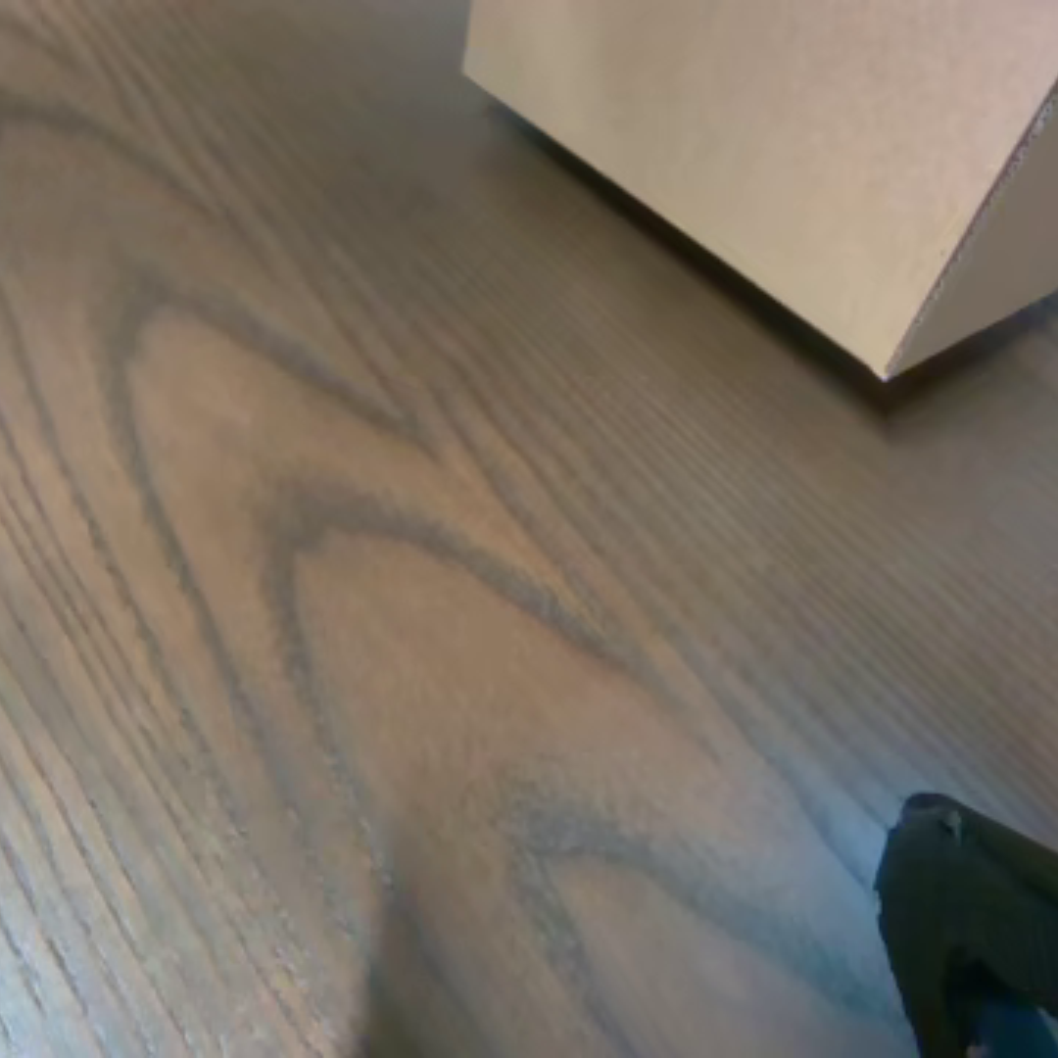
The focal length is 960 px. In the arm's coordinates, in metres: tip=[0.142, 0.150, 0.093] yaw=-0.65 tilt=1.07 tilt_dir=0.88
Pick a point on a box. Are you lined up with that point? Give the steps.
Box: at (918, 151)
Where the gripper would land if lowered vertically: (371, 1041)
Gap right in the picture ≈ 0.116 m
Gap up in the picture ≈ 0.168 m
Picture right, in the arm's axes = (cos(yaw), sin(yaw)) = (cos(-0.65), sin(-0.65)) = (0.796, -0.605)
Picture up, in the arm's axes = (-sin(yaw), cos(yaw)) = (0.605, 0.796)
Move = gap right · picture right + gap up · picture up = 0.116 · (0.796, -0.605) + 0.168 · (0.605, 0.796) = (0.194, 0.064) m
New position = tip + move = (0.142, 0.150) + (0.194, 0.064) = (0.336, 0.214) m
Length of the move = √(0.194² + 0.064²) = 0.204 m
Lined up (within 0.02 m)? 0.204 ≥ 0.02, so no
